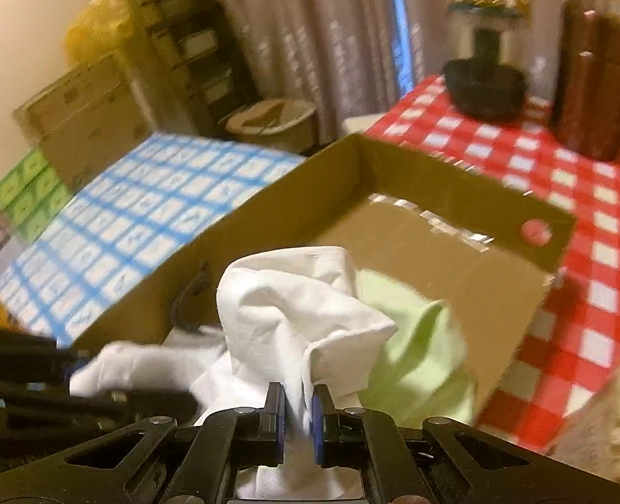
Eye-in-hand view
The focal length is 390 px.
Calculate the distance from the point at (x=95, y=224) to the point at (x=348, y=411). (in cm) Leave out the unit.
112.5
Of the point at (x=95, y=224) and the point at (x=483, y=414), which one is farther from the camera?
point at (x=95, y=224)
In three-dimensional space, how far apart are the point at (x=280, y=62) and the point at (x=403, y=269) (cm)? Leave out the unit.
187.6
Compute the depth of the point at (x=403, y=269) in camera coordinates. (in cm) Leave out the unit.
30.0
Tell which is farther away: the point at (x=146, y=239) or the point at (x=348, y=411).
point at (x=146, y=239)
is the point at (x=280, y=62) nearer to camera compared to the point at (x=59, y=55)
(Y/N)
N
